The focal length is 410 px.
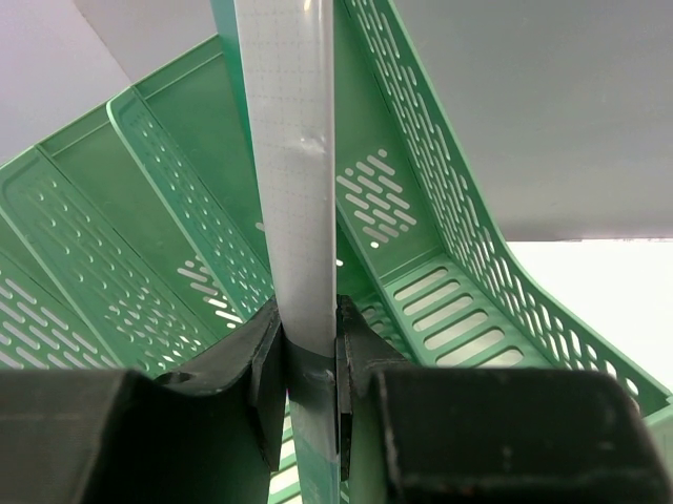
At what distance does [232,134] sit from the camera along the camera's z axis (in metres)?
0.32

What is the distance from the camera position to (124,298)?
0.974 ft

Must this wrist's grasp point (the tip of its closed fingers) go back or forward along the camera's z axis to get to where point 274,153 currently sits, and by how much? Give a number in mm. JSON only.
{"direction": "back", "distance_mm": 60}

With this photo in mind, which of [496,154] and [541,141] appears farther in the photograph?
[496,154]

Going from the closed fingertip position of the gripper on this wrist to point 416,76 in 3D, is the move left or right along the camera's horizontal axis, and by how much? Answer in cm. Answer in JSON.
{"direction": "right", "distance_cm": 5.6}

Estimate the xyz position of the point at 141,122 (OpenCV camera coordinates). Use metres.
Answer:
(-0.122, -0.087, 0.266)

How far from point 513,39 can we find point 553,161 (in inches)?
4.24

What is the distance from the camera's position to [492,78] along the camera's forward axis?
0.32 m

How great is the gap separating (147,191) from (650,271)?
15.30 inches

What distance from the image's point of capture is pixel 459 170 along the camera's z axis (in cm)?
25.2

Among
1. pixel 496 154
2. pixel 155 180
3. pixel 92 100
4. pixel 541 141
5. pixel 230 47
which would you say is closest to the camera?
pixel 155 180

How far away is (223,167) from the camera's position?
33.0cm

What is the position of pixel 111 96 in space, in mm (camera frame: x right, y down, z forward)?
(-278, -205, 524)

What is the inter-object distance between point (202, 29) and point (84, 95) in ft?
0.61

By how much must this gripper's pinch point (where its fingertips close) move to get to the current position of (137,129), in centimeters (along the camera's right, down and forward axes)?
(-11.2, -9.4, 10.1)

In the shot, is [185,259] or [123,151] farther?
[185,259]

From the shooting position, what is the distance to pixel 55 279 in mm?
246

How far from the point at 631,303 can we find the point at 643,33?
7.10 inches

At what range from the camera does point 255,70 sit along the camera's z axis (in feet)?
0.27

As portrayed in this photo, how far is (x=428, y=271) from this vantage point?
0.40 meters

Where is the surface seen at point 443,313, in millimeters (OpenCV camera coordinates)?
(99, 50, 356)

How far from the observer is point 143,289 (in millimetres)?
326

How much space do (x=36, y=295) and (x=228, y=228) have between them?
0.16 m

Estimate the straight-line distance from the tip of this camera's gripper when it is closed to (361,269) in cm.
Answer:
24.4

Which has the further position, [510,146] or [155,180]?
[510,146]

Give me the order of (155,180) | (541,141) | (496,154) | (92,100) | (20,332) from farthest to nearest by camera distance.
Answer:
(92,100) → (496,154) → (541,141) → (20,332) → (155,180)

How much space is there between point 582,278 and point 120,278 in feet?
1.18
